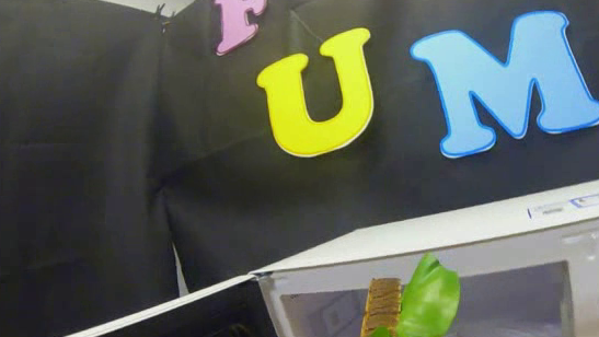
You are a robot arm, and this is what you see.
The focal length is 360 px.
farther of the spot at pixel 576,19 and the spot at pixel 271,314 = the spot at pixel 576,19
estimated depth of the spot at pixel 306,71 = 83.8cm
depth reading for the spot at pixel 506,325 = 37.1cm
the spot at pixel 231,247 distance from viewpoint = 92.9cm
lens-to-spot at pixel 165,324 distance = 23.0cm
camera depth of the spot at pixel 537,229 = 18.3cm
